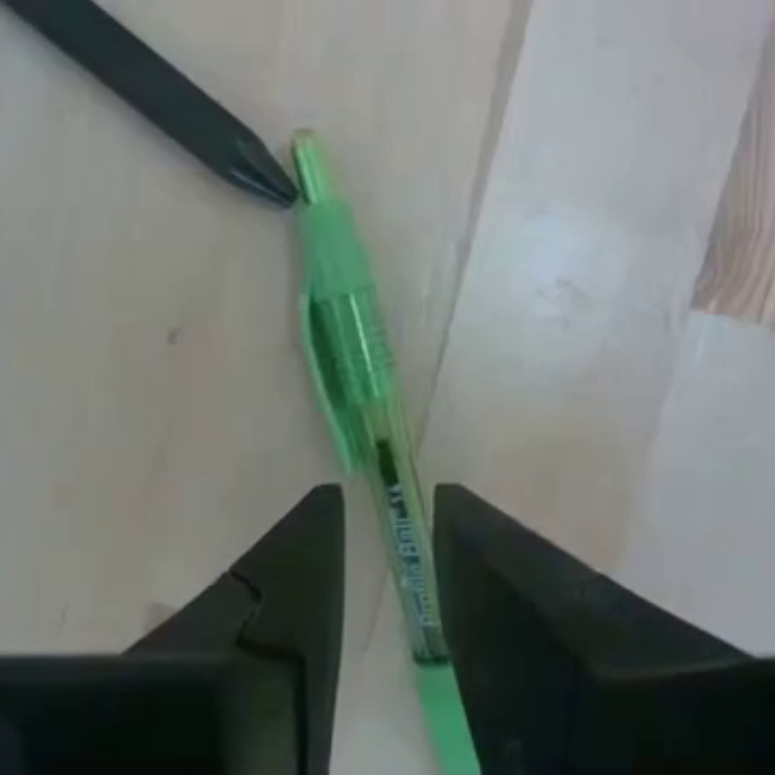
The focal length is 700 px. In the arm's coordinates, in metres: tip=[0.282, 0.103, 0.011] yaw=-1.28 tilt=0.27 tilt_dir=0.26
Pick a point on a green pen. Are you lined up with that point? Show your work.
Green pen: pixel (354, 356)
Where the gripper would land: (379, 481)
Gap right in the picture ≈ -0.005 m
Gap up in the picture ≈ 0.024 m
Picture right, in the arm's axes = (cos(yaw), sin(yaw)) = (cos(-1.28), sin(-1.28)) = (0.287, -0.958)
Picture up, in the arm's axes = (-sin(yaw), cos(yaw)) = (0.958, 0.287)
Move = gap right · picture right + gap up · picture up = -0.005 · (0.287, -0.958) + 0.024 · (0.958, 0.287) = (0.022, 0.012) m
New position = tip + move = (0.282, 0.103) + (0.022, 0.012) = (0.304, 0.115) m
Distance to move = √(0.022² + 0.012²) = 0.025 m
Lined up (within 0.02 m)? 0.025 ≥ 0.02, so no
